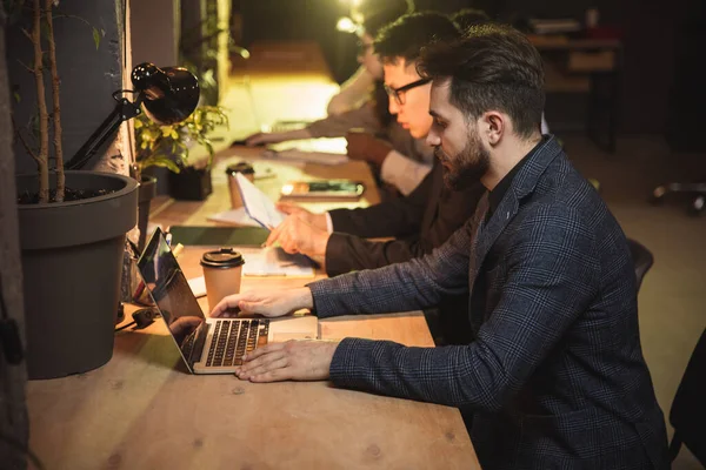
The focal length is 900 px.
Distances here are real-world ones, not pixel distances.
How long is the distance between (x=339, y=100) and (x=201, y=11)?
1041mm

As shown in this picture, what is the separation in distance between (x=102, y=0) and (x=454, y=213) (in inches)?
39.6

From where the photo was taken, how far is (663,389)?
3455 millimetres

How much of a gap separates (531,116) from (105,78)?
96 cm

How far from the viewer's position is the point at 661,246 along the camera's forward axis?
18.0ft

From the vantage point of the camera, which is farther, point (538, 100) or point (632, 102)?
point (632, 102)

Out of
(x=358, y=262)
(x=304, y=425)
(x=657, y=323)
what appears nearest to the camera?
(x=304, y=425)

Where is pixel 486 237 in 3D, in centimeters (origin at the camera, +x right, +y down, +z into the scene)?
(25, 1, 171)

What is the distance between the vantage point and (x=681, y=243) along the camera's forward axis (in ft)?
18.2

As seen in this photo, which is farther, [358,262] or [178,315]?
[358,262]

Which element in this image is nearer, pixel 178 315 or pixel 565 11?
pixel 178 315

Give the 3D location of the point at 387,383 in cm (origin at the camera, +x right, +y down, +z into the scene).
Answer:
(6, 25, 152)

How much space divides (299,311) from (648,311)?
2834 millimetres

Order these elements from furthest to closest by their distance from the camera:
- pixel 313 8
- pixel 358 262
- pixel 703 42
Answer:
pixel 313 8
pixel 703 42
pixel 358 262

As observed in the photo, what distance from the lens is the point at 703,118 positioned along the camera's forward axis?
845 cm

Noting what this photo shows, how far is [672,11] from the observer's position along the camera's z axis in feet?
29.1

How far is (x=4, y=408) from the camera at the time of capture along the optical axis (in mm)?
1021

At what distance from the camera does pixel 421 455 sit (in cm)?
133

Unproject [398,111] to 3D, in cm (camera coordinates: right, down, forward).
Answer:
(14, -39, 284)

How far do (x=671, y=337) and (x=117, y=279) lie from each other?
120 inches

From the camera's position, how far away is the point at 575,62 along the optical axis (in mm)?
8039

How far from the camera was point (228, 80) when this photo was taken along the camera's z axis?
6.87 m

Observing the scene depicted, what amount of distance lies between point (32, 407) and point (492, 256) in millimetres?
864
